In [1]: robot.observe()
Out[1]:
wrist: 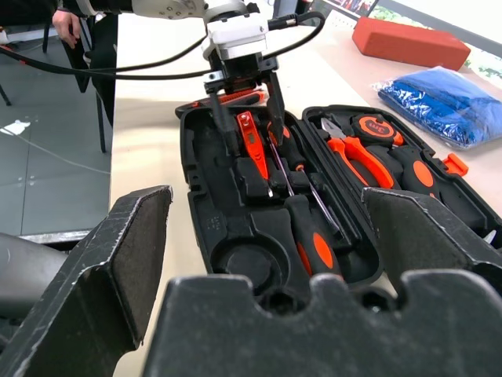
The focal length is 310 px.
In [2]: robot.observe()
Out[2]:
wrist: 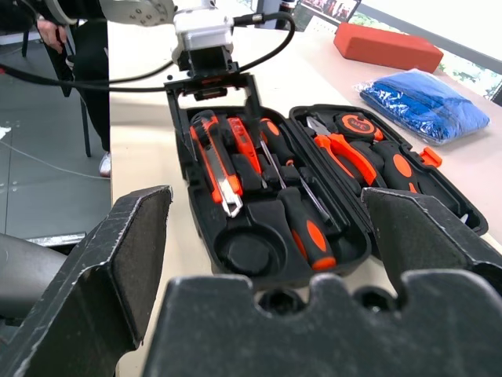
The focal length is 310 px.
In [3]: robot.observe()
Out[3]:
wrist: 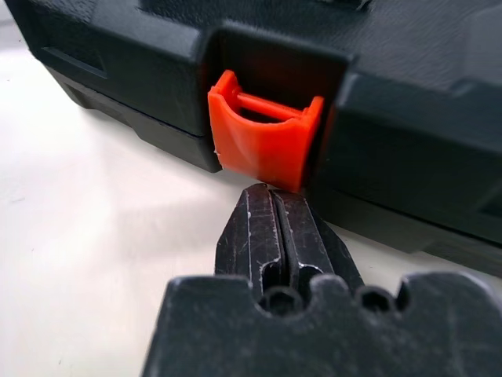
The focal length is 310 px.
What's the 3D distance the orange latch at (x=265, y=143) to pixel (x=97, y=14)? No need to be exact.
About 0.05 m.

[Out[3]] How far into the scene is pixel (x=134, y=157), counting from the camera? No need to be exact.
About 0.12 m.

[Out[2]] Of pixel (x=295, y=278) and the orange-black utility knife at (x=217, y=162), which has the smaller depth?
Pixel (x=295, y=278).

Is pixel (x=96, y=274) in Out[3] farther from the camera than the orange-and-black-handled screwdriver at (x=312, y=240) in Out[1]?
Nope.

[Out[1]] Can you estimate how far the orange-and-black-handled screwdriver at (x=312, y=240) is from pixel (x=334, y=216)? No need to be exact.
About 0.05 m.

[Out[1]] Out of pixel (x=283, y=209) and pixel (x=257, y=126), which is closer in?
Pixel (x=283, y=209).

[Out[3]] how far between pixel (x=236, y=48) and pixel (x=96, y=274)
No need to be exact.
About 0.08 m.

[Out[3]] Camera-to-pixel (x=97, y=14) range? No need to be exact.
About 0.07 m.

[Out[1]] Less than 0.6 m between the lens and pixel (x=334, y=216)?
Yep.

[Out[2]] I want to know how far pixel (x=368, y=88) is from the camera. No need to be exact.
About 0.53 m.

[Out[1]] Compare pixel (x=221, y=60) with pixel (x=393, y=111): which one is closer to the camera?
Pixel (x=221, y=60).

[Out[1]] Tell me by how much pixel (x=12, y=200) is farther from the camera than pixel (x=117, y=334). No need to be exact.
About 1.02 m.

